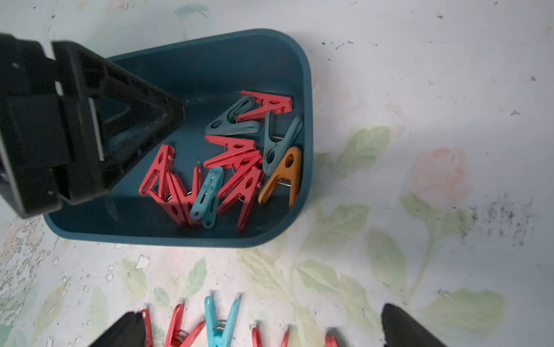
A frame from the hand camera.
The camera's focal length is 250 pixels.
Query: From the camera's point of view, is the point at <25, 326> more than 0.1 m away? Return a boolean.
Result: True
Query: How far off is the point at <217, 318> from whoever took this picture? Give it in m. Round it.
Result: 0.22 m
Query: what depth is the point at <173, 219> at
Give it in m. Round it.
Result: 0.24 m
Query: Find the real distance, not the image one, between the point at <397, 73> and the point at <78, 90>. Give it in m. Round it.
Result: 0.25 m
Query: Tell me how far into the scene the point at <78, 90> sits, measured from the camera. Give it in m. Round it.
Result: 0.10 m
Query: Camera-to-point at <204, 66> range? Give it in m. Round it.
Result: 0.24 m
